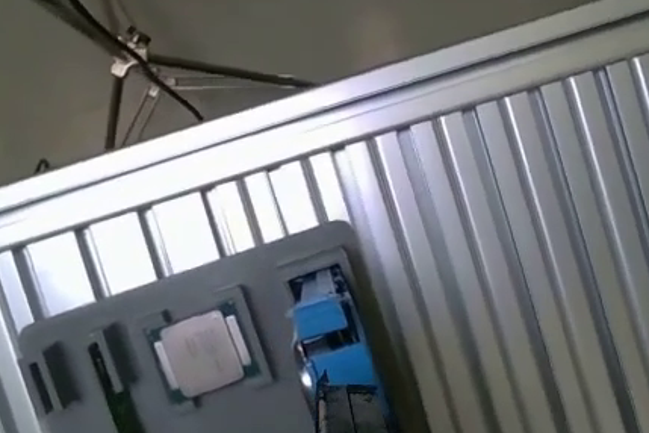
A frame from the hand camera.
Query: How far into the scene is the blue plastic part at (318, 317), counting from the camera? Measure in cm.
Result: 21.7 cm
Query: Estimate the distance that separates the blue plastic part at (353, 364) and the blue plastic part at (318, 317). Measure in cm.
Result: 2.6 cm
